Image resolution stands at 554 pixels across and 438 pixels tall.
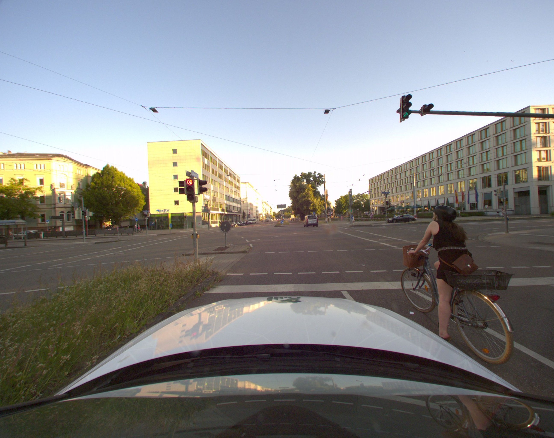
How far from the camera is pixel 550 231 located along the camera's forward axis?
13593 mm

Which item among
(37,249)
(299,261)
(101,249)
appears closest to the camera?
(299,261)

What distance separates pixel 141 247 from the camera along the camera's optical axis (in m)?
14.8

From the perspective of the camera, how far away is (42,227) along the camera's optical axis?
4349cm

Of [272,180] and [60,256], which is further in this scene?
[272,180]

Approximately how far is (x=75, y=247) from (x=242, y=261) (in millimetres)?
18049

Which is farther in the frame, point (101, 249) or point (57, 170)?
point (57, 170)

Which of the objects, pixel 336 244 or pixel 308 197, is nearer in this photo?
pixel 336 244

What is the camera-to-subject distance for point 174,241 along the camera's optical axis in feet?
58.5

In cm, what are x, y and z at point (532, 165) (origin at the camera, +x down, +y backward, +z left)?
(-1095, -4388, -5324)

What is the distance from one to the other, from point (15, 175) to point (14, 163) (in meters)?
2.31

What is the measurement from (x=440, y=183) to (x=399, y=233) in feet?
228

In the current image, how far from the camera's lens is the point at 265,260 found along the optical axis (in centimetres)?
799

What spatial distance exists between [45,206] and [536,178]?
104 metres

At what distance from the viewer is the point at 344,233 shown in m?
18.3

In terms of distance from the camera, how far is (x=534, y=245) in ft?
32.0

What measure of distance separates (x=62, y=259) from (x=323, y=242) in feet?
48.7

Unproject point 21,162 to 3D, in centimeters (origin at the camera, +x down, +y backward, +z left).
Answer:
(-1129, -4295, 5373)

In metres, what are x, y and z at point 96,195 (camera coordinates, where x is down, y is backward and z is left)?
(-4.56, -43.07, 38.32)

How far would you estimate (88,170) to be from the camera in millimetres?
51107

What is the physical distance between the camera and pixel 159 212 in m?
53.6

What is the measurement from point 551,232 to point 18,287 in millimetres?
25676

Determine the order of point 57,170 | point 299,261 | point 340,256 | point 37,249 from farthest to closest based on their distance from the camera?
point 57,170 → point 37,249 → point 340,256 → point 299,261
